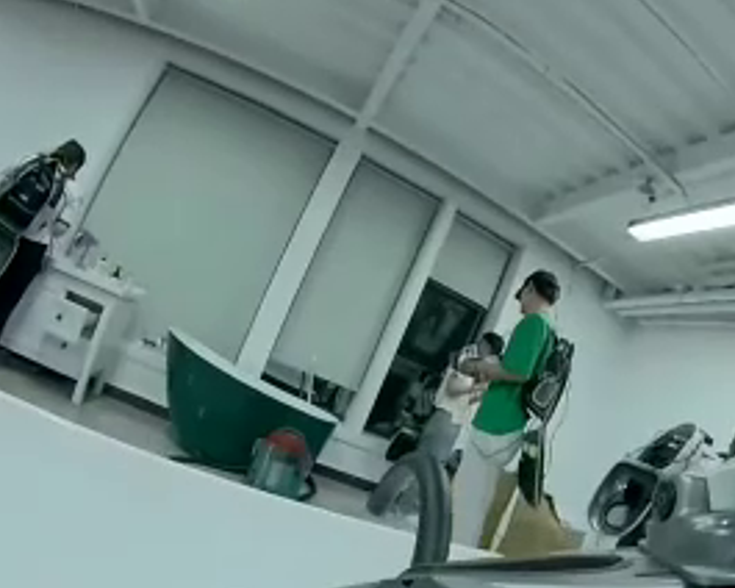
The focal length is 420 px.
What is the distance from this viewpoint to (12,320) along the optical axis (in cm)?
227.9

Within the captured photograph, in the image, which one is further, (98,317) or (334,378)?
(334,378)

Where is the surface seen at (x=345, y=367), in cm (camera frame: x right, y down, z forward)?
(-18.8, 60.5, 344.8)

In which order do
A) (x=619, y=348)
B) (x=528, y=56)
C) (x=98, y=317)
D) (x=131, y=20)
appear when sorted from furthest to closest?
(x=619, y=348)
(x=131, y=20)
(x=98, y=317)
(x=528, y=56)

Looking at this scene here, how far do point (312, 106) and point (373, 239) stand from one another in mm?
1233

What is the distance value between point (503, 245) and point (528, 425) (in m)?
2.25

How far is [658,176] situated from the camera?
224.7 centimetres

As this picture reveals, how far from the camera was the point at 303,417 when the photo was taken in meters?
2.58

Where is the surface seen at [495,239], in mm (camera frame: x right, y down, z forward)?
(1184, -530, 3869)

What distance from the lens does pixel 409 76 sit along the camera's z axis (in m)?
2.92

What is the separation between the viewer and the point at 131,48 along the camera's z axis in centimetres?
314.3

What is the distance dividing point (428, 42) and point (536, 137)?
1003 millimetres

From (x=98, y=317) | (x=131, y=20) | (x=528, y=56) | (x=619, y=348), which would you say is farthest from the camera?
(x=619, y=348)

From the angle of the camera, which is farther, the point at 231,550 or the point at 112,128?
the point at 112,128

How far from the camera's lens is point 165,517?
29.25 inches

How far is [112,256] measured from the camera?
3.06 m

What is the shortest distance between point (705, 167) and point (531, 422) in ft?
5.93

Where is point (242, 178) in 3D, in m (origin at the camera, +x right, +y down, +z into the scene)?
(-0.996, -0.939, 3.363)

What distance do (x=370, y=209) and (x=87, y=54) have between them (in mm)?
2728

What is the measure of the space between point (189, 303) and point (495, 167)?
8.921 ft

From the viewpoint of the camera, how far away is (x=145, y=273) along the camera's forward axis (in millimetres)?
3114

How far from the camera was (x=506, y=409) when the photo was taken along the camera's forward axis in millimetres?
2026

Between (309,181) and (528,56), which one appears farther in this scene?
(309,181)
